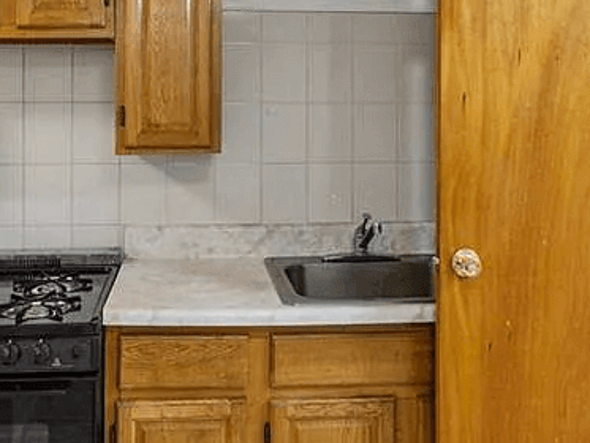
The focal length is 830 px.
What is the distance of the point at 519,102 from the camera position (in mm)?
2159

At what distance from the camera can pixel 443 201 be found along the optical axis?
2182mm

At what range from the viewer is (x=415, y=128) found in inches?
118

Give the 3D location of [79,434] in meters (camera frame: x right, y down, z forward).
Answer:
(-0.57, 0.55, 2.27)

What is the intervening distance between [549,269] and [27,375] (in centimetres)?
139

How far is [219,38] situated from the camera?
8.48 ft

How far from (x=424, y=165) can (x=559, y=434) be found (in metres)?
1.08

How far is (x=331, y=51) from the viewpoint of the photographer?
293cm

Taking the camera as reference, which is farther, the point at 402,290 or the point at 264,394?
the point at 402,290

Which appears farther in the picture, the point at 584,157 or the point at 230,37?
the point at 230,37

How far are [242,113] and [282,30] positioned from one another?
0.32 meters

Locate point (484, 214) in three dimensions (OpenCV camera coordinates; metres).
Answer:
(0.49, -0.03, 2.19)

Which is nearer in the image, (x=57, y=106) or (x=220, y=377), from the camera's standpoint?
(x=220, y=377)

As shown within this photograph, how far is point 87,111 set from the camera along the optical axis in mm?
2855

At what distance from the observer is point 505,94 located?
2155 mm

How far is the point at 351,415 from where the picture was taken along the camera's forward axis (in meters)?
2.39

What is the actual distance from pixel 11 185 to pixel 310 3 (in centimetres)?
122

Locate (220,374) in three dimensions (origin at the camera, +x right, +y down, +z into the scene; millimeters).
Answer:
(-207, 408, 2340)

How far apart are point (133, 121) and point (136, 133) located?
41 millimetres

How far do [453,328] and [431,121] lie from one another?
1.00 metres

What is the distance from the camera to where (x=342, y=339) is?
2.36 meters
